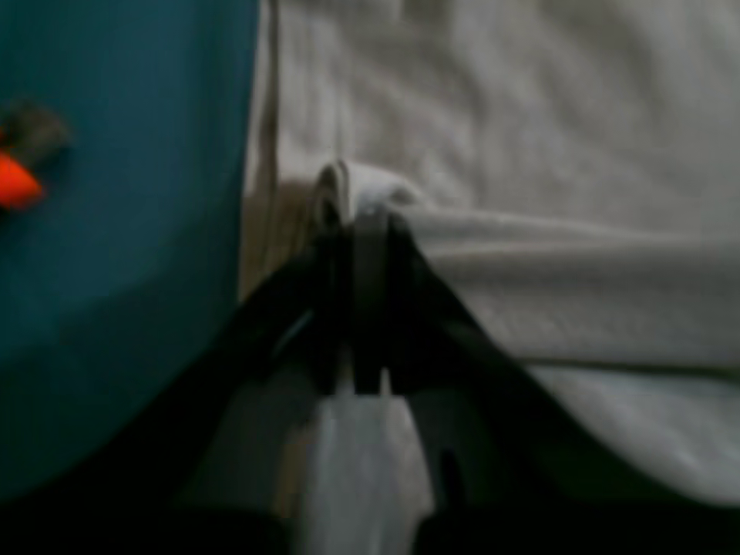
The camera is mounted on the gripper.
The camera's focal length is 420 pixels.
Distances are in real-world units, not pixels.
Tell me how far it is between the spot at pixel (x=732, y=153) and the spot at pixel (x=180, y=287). 17.8 cm
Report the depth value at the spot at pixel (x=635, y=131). 13.7 cm
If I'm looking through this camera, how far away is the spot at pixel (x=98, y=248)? 12.5 cm
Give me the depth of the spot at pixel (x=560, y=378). 11.9 cm
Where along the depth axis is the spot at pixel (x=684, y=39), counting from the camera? 14.3 cm
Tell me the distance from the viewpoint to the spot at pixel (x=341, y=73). 14.0 cm
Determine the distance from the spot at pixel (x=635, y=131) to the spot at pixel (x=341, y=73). 9.8 cm
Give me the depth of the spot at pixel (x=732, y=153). 13.5 cm
